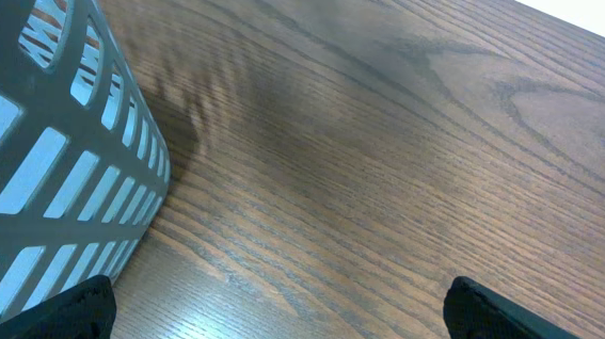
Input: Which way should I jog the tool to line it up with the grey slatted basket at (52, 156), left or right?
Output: My answer: left.
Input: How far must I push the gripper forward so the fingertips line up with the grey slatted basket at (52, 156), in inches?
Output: The grey slatted basket at (52, 156) is 0.8 in ahead.
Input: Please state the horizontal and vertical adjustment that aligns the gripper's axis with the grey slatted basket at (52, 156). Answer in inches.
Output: To center the grey slatted basket at (52, 156) on the tool axis, the gripper moves 2.5 in to the left and 1.3 in up.
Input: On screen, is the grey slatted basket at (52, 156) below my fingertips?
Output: No.
